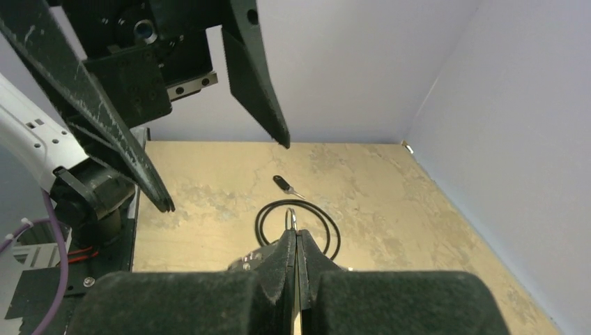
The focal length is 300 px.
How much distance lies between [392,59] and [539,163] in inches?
15.67

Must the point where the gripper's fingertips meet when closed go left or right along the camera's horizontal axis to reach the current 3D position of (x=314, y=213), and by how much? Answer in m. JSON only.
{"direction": "right", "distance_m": 0.029}

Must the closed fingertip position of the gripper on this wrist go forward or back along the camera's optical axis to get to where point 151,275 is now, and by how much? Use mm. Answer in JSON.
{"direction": "back", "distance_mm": 114}

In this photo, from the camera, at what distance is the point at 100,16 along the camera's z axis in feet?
0.541

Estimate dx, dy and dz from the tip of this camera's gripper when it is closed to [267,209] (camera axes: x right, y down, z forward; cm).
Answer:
(-6.4, 4.9, 45.3)

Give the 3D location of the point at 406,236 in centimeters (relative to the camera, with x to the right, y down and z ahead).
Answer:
(22.2, 13.6, 63.8)

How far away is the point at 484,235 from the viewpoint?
70.0cm

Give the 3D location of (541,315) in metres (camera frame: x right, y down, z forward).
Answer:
(0.453, 0.271, 0.563)

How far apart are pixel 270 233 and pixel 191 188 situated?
0.602 feet

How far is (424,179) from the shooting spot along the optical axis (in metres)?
0.820

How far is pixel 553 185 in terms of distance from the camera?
0.583 m

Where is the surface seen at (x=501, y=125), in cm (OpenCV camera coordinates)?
(45.4, -10.3, 68.0)

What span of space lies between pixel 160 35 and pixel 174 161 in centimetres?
50.5

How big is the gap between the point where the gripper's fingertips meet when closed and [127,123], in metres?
0.136

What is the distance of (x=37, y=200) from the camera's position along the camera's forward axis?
19.30 inches

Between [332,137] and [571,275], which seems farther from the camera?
[332,137]

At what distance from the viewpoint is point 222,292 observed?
33 mm

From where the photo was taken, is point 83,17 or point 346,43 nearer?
point 83,17

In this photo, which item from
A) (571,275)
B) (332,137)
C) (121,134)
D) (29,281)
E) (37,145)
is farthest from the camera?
(332,137)

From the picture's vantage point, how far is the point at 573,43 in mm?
557

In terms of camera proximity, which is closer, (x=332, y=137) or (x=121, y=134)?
(x=121, y=134)

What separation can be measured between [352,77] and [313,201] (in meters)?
0.334

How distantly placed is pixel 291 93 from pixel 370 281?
28.97 inches

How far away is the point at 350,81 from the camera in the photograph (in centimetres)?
76.8

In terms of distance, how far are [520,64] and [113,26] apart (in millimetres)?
757

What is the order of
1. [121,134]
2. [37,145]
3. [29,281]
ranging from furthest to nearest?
[29,281], [37,145], [121,134]

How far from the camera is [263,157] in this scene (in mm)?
726
